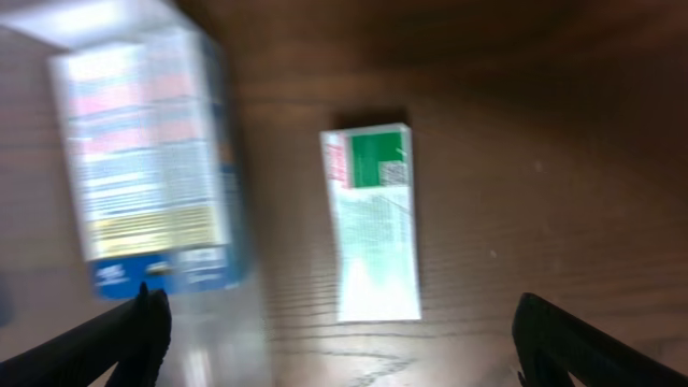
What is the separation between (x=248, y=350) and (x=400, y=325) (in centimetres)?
11.5

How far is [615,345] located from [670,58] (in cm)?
22.7

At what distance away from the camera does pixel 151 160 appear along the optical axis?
224 millimetres

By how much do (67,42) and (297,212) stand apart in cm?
18.2

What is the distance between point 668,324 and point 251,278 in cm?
27.3

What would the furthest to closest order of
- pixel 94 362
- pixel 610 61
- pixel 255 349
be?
1. pixel 255 349
2. pixel 610 61
3. pixel 94 362

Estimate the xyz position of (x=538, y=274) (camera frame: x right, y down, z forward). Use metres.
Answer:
(0.128, 0.054, 0.225)

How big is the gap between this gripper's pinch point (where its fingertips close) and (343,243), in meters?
0.121

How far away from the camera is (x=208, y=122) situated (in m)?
0.223

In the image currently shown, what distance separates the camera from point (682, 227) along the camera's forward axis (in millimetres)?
211

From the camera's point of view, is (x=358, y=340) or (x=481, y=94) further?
(x=358, y=340)

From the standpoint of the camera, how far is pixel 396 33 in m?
0.228

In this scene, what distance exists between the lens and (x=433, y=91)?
227mm

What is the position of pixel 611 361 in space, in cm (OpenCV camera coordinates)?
(4.9, 3.1, 6.3)

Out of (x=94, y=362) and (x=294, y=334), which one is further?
(x=294, y=334)

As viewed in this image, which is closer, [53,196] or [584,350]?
[584,350]

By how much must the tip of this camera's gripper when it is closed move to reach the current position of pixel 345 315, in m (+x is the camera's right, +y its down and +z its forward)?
(0.003, 0.043, 0.125)

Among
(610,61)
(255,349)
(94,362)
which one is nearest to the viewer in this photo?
(94,362)

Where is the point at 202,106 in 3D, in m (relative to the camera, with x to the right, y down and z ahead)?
(-0.087, -0.053, 0.219)

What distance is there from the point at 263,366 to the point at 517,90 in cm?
26.0

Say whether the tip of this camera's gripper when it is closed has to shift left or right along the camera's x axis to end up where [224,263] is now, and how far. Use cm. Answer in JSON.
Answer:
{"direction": "left", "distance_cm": 7.5}

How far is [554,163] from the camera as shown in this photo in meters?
0.219

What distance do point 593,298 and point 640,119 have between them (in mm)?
114

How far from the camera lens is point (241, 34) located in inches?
9.59

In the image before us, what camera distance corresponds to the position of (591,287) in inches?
8.68

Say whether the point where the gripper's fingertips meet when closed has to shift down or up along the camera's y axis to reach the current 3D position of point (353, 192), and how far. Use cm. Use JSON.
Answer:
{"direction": "up", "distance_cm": 3.4}

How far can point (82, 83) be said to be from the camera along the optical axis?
0.218 metres
